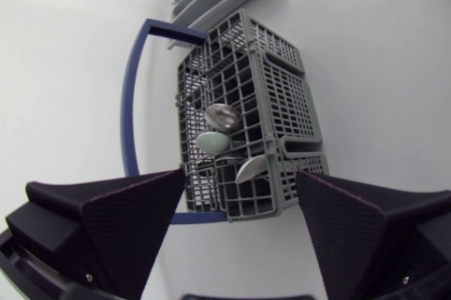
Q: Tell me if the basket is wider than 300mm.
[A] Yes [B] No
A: [B]
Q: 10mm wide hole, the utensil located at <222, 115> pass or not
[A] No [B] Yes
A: [A]
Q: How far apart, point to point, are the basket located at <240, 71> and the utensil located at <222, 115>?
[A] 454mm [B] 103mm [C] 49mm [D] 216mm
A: [C]
